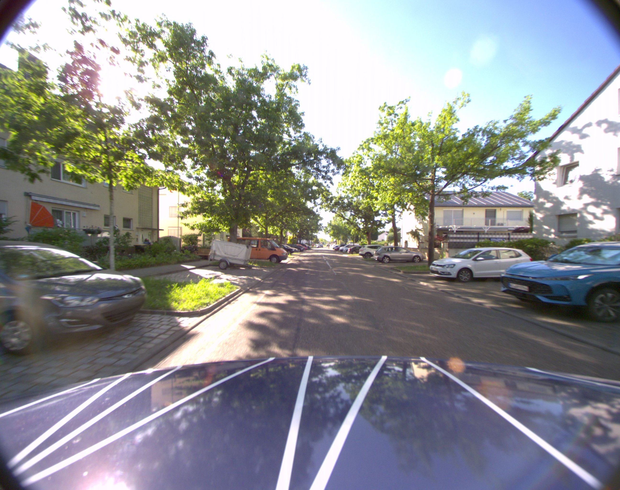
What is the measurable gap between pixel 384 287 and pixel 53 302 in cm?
868

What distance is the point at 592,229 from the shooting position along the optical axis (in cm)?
1077

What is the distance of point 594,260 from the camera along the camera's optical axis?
5.36 metres

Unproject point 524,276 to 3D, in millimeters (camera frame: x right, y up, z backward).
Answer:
(5333, -727, -5434)

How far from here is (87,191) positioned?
13238 mm

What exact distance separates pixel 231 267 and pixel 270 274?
325 centimetres

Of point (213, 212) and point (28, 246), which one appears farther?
point (213, 212)

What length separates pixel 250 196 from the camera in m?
13.9

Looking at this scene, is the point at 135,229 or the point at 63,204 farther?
the point at 135,229

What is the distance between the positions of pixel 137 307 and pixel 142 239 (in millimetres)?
17330

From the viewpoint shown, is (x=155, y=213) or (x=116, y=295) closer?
(x=116, y=295)

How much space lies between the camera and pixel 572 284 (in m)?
4.63

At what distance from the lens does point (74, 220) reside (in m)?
12.9

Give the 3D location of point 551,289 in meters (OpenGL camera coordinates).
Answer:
(5.18, -0.91, -4.68)

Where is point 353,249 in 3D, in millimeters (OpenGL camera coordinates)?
(6692, -335, -34511)

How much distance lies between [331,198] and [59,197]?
80.8 ft

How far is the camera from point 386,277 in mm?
11565

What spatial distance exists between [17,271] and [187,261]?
37.6ft

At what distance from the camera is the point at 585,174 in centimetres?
1109

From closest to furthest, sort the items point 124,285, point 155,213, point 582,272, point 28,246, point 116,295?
point 116,295 → point 124,285 → point 582,272 → point 28,246 → point 155,213

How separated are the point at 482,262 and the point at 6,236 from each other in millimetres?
19086

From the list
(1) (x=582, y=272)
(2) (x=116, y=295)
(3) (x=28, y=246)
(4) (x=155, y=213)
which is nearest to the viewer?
(2) (x=116, y=295)

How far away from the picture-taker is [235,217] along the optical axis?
15124mm
